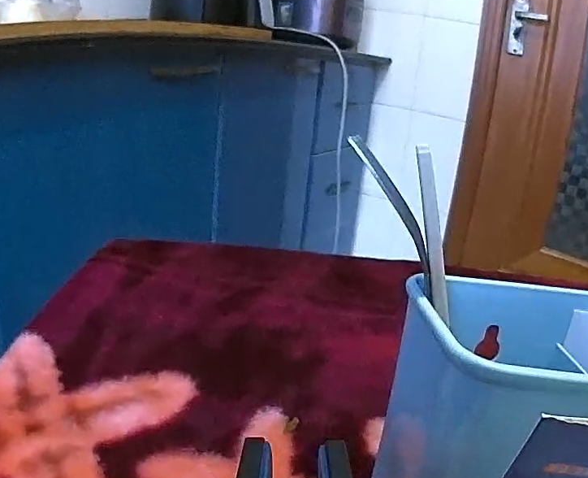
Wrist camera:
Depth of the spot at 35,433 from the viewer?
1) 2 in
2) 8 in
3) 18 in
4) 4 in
2) 8 in
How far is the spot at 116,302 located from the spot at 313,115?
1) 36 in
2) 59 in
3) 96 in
1) 36 in
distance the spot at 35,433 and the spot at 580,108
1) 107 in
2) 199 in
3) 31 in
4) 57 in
4) 57 in
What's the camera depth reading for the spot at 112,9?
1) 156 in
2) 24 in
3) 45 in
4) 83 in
3) 45 in
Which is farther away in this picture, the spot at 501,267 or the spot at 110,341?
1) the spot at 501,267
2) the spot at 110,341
1) the spot at 501,267
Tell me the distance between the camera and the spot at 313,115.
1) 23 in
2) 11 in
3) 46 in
3) 46 in
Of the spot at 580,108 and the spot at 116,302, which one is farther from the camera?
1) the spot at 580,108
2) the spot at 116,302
1) the spot at 580,108
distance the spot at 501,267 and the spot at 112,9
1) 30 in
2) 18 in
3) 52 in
3) 52 in
